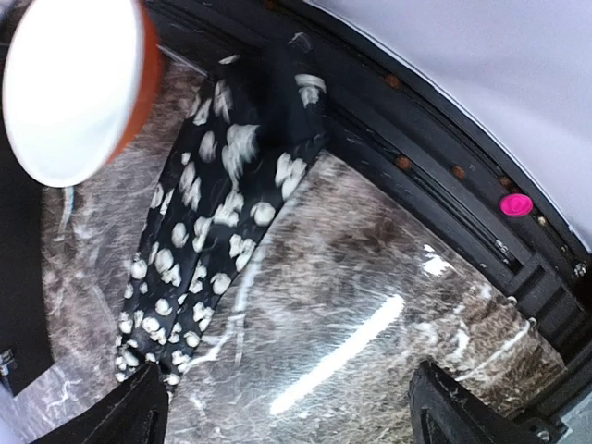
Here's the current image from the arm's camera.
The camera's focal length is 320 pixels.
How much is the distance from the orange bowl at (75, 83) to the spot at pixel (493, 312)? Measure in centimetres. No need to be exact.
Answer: 27 cm
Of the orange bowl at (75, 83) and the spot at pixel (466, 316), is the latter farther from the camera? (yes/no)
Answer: yes
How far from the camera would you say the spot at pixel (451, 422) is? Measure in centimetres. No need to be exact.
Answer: 7 cm
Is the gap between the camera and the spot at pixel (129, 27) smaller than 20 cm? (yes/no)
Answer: yes
